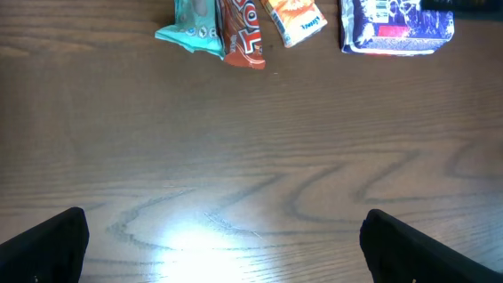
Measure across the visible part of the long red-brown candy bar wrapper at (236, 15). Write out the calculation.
Real span: about 4.3 cm
Endpoints: (219, 18), (256, 13)
Span in pixels = sqrt((256 - 219)^2 + (18 - 13)^2) = 37 px
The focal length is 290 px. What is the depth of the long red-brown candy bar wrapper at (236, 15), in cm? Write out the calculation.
Depth = focal length * real span / span in pixels = 290 * 4.3 / 37 = 33.7 cm
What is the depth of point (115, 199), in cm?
33.9
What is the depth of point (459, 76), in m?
0.40
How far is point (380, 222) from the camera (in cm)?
8.5
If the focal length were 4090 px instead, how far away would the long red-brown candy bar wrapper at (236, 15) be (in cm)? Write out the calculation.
Depth = focal length * real span / span in pixels = 4090 * 4.3 / 37 = 475.3 cm
